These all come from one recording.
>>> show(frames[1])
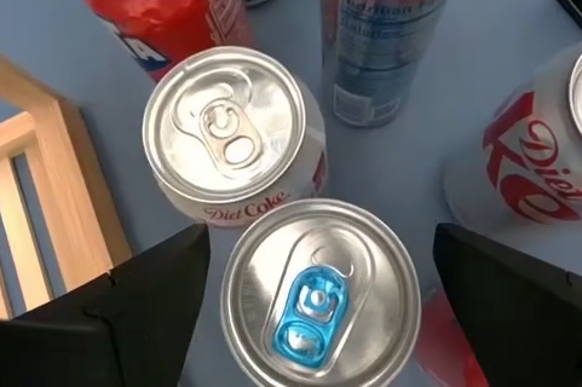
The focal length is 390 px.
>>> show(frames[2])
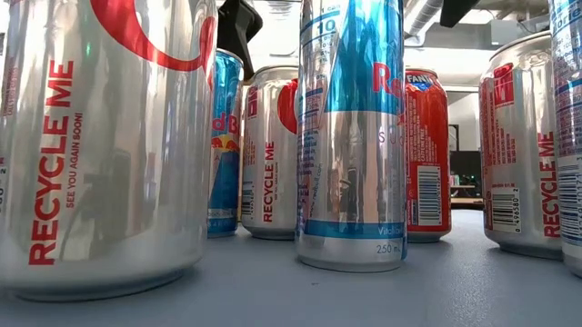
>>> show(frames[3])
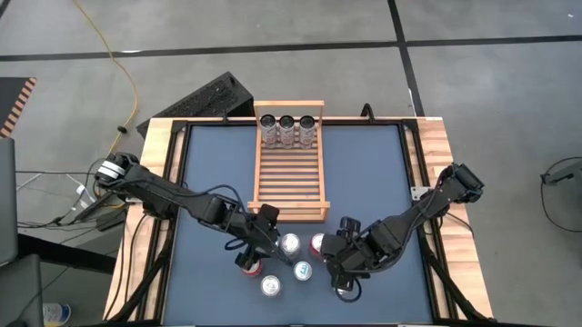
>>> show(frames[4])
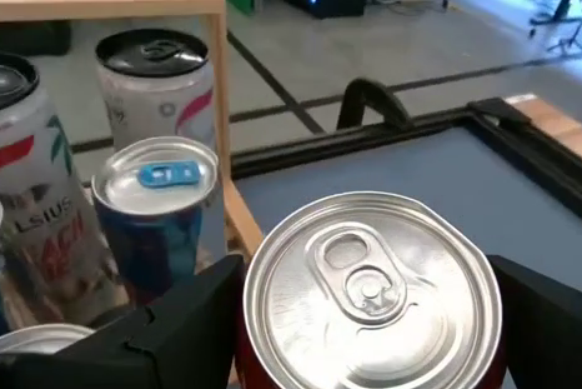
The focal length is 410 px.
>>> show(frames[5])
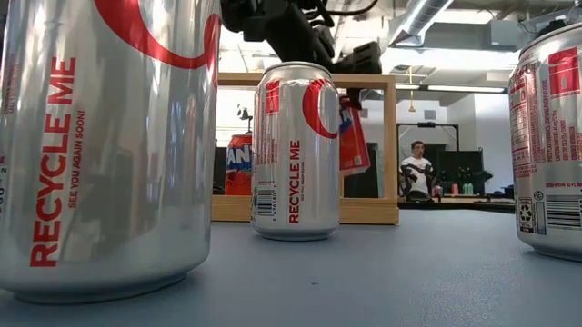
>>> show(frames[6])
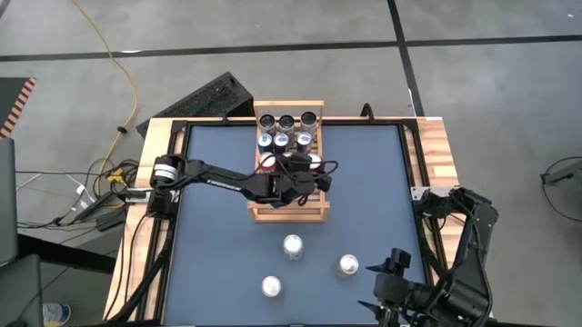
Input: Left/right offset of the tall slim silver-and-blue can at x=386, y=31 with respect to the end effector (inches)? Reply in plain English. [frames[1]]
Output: Roughly 1.1 inches to the right.
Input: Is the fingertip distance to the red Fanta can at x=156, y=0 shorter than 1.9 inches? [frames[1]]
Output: no
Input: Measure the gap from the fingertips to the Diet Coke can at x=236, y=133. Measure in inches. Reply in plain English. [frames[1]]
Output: That's about 1.7 inches.
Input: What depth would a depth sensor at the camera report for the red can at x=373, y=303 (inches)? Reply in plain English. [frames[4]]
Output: I'd estimate 3.3 inches.
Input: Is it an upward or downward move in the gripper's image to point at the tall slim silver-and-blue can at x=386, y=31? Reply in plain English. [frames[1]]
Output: Shift up.
